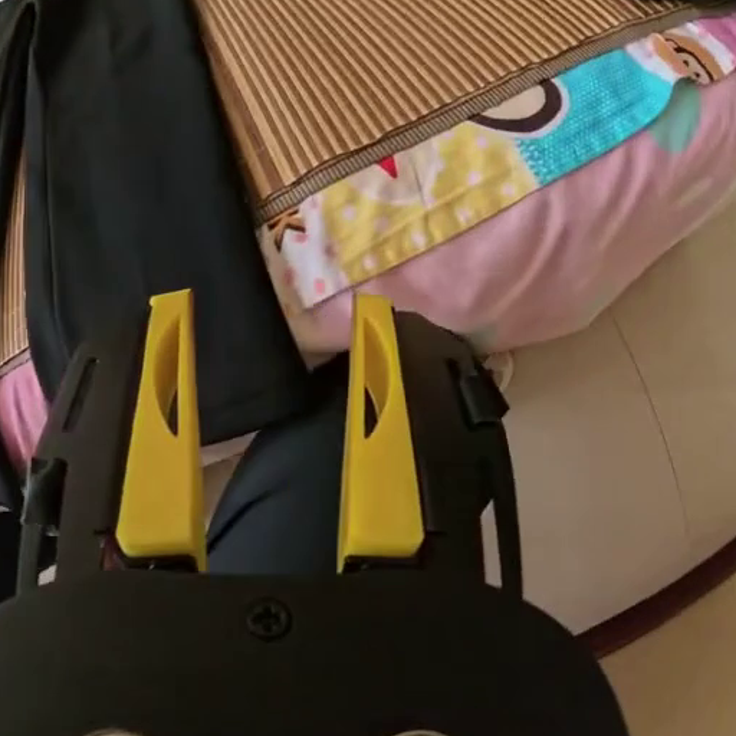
Estimate how far from the lens pixel (39, 252) is. Measure in inches. 10.5
Estimate how far from the lens pixel (203, 108) is. Measure in inches. 9.9
Estimate how far from the lens pixel (388, 102) is. Measure in inches. 9.1
Estimate how far from the lens pixel (354, 78) is. Measure in inches. 9.4
Estimate how far from the lens pixel (36, 292) is. Measure in inches. 10.3
Estimate how far from the lens pixel (493, 117) is. Measure in inches. 8.6
